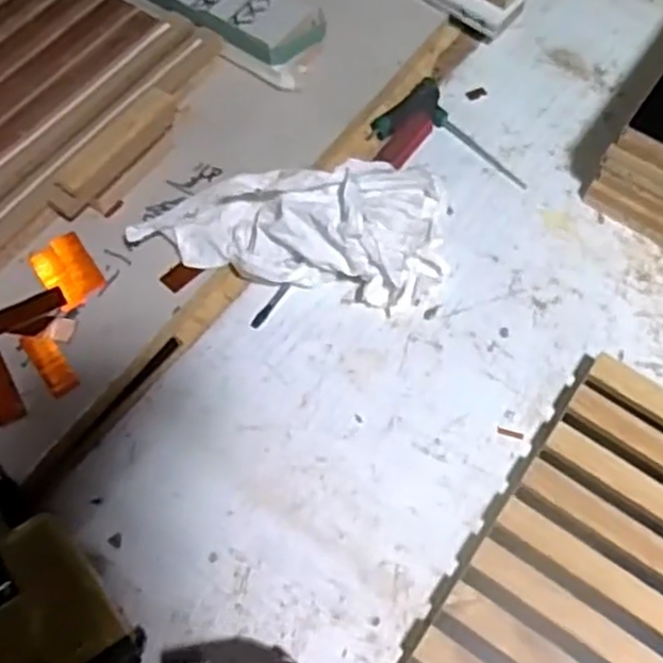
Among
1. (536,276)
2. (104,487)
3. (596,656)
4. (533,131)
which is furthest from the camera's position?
(533,131)

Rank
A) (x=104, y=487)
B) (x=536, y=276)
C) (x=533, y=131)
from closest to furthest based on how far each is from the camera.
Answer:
(x=104, y=487), (x=536, y=276), (x=533, y=131)

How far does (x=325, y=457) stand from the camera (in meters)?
0.51

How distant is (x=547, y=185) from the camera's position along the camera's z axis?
2.014 feet

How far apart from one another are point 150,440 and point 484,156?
342 mm

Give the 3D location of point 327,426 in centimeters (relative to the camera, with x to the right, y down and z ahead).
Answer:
(-0.3, 6.4, 52.2)

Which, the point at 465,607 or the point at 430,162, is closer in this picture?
the point at 465,607

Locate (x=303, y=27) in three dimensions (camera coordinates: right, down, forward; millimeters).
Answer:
(-22, -243, 625)

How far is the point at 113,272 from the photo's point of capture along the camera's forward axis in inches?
22.01

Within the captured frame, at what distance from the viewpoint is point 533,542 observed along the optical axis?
1.539ft

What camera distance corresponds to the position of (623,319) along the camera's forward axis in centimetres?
55.9

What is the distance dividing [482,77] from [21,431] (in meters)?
0.46

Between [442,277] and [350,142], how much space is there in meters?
0.14

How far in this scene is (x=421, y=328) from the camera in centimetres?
55.8

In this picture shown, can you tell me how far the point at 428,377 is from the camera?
1.771 feet

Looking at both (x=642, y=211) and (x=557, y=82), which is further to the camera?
(x=557, y=82)

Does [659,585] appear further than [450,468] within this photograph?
No

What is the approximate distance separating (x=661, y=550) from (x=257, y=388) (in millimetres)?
279

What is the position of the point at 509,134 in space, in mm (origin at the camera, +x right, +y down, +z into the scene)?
(147, -163, 638)

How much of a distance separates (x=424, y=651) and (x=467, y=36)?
518 mm

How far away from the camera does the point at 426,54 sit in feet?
2.21

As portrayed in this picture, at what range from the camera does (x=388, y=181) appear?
0.54 m

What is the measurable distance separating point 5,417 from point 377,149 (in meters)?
0.34
